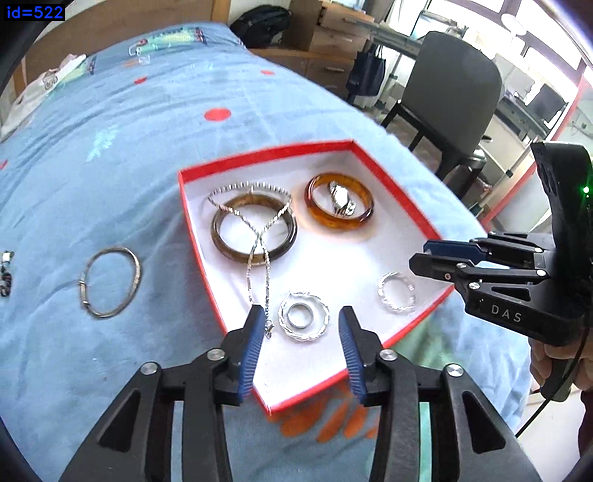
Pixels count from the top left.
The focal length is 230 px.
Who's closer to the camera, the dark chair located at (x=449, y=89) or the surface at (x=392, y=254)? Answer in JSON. {"estimate": "surface at (x=392, y=254)"}
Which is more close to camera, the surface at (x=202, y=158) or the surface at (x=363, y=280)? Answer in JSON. {"estimate": "surface at (x=363, y=280)"}
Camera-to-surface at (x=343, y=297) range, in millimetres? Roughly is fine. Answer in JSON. {"estimate_mm": 187}
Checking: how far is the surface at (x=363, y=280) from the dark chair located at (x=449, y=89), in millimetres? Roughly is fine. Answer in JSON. {"estimate_mm": 899}
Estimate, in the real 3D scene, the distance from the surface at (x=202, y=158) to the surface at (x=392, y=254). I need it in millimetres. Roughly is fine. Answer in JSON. {"estimate_mm": 239}
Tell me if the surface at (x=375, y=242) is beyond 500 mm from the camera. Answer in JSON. {"estimate": false}
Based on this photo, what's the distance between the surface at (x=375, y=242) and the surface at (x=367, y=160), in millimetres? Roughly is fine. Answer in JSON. {"estimate_mm": 100}
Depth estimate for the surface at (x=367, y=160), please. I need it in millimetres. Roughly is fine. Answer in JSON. {"estimate_mm": 245}
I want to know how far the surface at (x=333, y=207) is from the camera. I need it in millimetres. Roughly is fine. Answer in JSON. {"estimate_mm": 232}
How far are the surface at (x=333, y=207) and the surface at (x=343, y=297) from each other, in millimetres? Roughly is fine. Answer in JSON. {"estimate_mm": 96}
